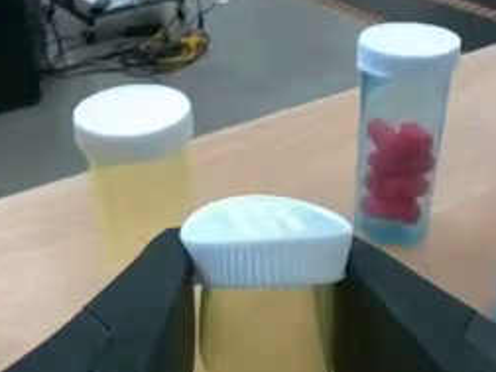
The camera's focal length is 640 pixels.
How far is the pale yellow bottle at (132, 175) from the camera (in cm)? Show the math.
True size ≈ 2.2 cm
Endpoints: (93, 185), (187, 162)
Size in pixels = √((187 - 93)² + (185 - 162)²) = 97 px
Distance from the camera = focal length × true size / size in pixels = 640 × 2.2 / 97 = 14.5 cm
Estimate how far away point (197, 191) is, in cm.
22.5
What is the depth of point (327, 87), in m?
2.557
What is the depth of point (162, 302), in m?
0.077
